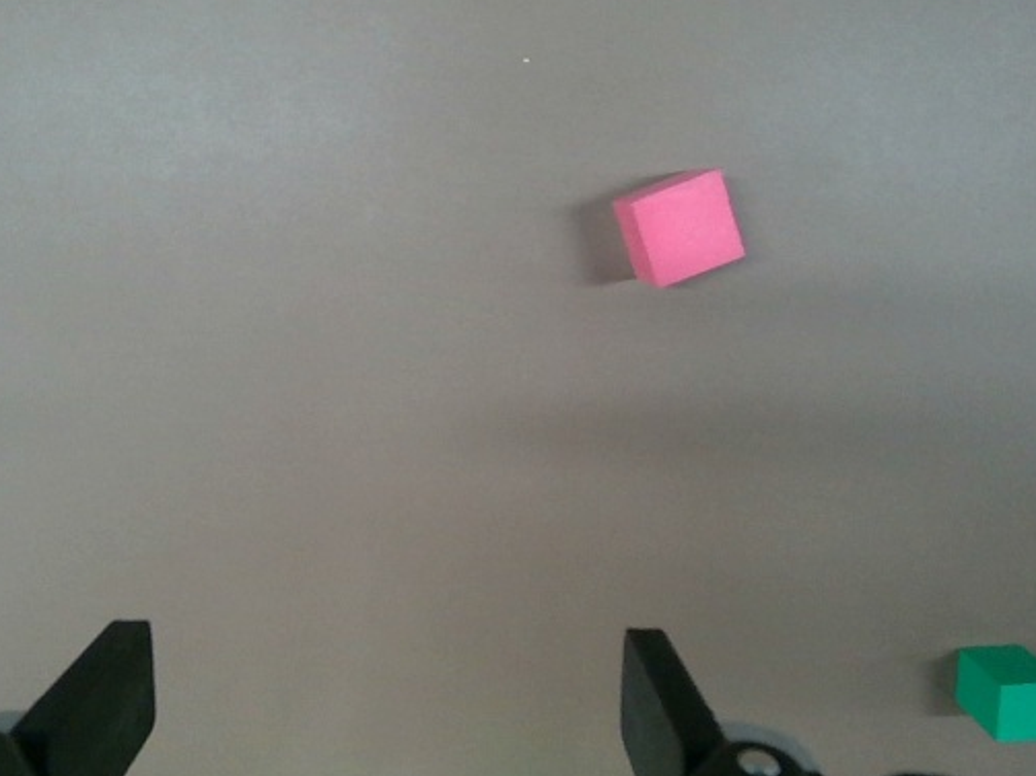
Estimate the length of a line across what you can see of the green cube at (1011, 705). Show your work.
Real size ≈ 7.3 cm
Edges: (1011, 645), (1011, 742)
Size in pixels = 742 − 645 = 97 px
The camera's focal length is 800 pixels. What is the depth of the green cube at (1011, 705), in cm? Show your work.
Depth = focal length × real size / size in pixels = 800 × 7.3 / 97 = 60.2 cm
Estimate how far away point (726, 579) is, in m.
0.629
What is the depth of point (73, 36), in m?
0.544
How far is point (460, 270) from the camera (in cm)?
57.7
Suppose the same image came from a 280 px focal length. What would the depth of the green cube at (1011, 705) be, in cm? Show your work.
Depth = focal length × real size / size in pixels = 280 × 7.3 / 97 = 21.1 cm
